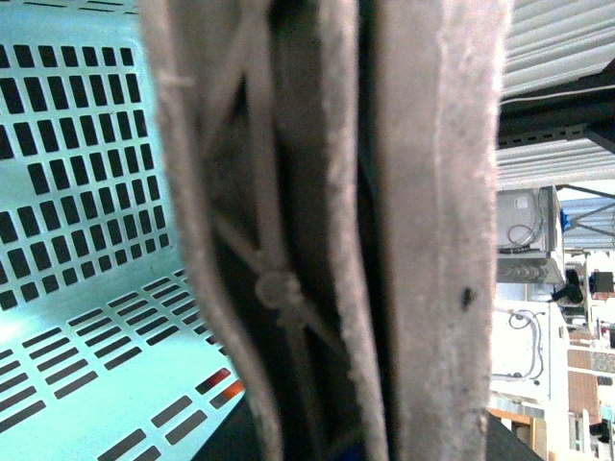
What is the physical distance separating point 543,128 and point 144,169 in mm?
738

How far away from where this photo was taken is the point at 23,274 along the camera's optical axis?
14.2 centimetres

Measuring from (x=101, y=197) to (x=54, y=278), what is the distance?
1.42 inches

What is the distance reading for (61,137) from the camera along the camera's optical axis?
5.51 inches

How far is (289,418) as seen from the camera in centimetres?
6.0

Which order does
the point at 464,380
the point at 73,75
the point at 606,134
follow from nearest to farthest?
the point at 464,380
the point at 73,75
the point at 606,134

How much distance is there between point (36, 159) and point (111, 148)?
0.027 metres

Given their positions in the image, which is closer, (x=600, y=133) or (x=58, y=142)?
(x=58, y=142)

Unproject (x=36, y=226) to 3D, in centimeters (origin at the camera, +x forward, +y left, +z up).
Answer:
(14.1, 10.0, 0.3)

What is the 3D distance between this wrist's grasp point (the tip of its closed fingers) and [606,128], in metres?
0.752

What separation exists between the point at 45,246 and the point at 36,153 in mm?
35

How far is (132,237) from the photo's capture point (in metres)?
0.168

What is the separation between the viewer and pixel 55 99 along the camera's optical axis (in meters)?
0.136

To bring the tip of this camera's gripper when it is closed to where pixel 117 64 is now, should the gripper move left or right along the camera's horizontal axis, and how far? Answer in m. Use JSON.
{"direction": "left", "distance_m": 0.083}

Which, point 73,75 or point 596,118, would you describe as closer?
point 73,75

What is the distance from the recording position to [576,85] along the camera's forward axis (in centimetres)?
64.8

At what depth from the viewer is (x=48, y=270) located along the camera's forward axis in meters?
0.147

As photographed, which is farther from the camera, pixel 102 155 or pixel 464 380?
pixel 102 155

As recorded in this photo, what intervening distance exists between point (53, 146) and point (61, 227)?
0.100 ft

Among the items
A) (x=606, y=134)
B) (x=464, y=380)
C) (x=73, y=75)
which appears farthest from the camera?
(x=606, y=134)

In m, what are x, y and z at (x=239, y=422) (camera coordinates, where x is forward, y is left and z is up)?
(0.061, 0.011, -0.030)

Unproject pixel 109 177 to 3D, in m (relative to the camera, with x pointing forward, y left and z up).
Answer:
(0.156, 0.081, 0.024)

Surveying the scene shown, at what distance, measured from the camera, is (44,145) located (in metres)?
0.137

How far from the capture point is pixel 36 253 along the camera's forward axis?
0.468ft

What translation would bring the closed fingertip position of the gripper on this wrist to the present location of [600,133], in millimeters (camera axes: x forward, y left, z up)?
(533, -481, 190)

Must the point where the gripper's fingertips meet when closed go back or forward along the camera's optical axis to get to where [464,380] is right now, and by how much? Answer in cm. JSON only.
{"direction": "back", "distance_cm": 4.5}
